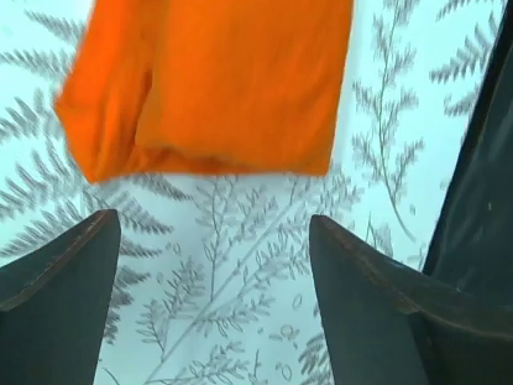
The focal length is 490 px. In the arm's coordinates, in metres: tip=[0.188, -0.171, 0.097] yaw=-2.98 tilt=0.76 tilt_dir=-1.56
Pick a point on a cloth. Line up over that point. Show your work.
Cloth: pixel (208, 71)
Spot straight below the gripper: (189, 179)
Gap right in the image ≈ 0.001 m
Gap up in the image ≈ 0.048 m
Image right, in the arm's axes = (cos(yaw), sin(yaw)) = (cos(-2.98), sin(-2.98)) = (-0.987, -0.161)
Image up, in the arm's axes = (-sin(yaw), cos(yaw)) = (0.161, -0.987)
Move = gap right · image right + gap up · image up = 0.001 · (-0.987, -0.161) + 0.048 · (0.161, -0.987) = (0.007, -0.048) m
New position = tip + move = (0.188, -0.171) + (0.007, -0.048) = (0.195, -0.219) m
Distance to move = √(0.007² + (-0.048)²) = 0.049 m
Lined up before the move (within 0.02 m)? 0.049 ≥ 0.02, so no
